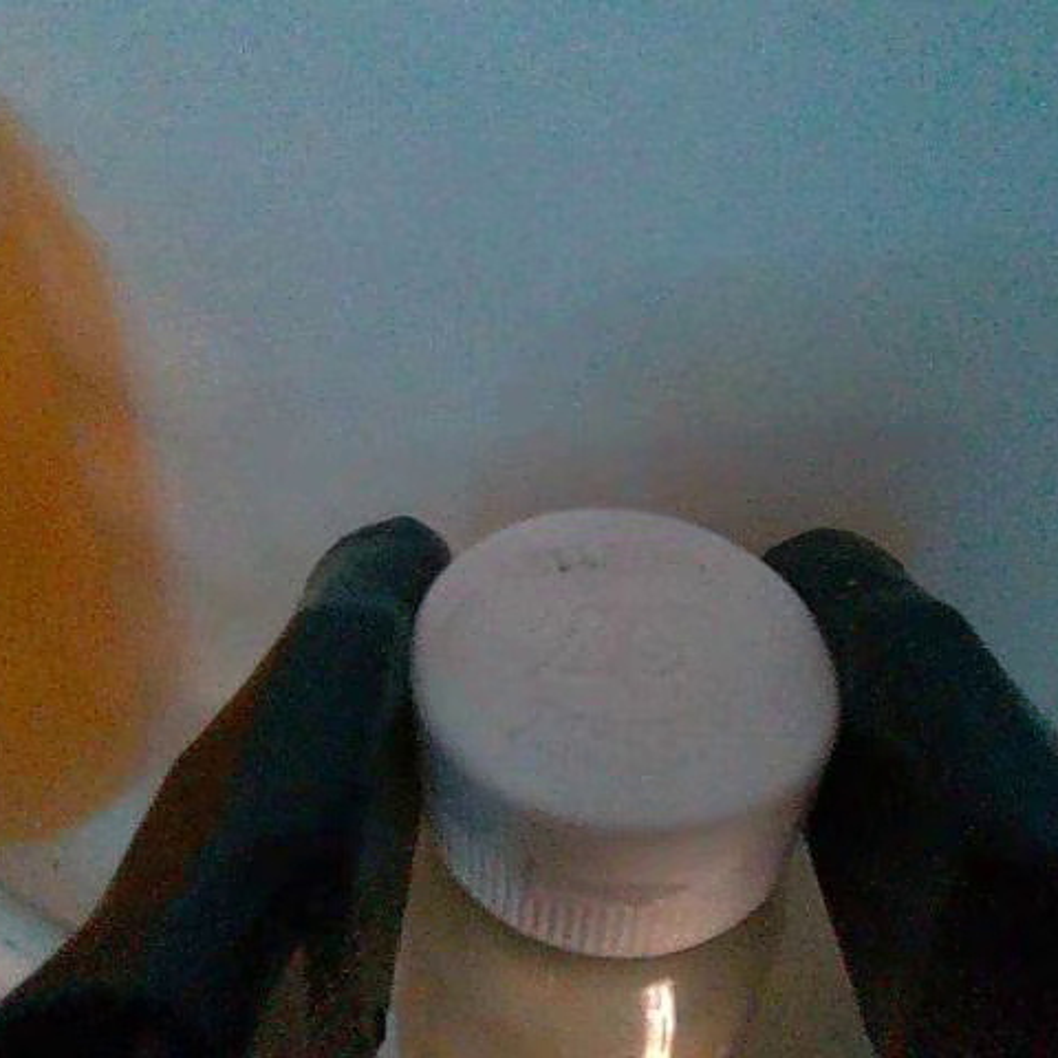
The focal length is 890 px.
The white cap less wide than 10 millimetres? No
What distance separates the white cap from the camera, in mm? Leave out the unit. 72
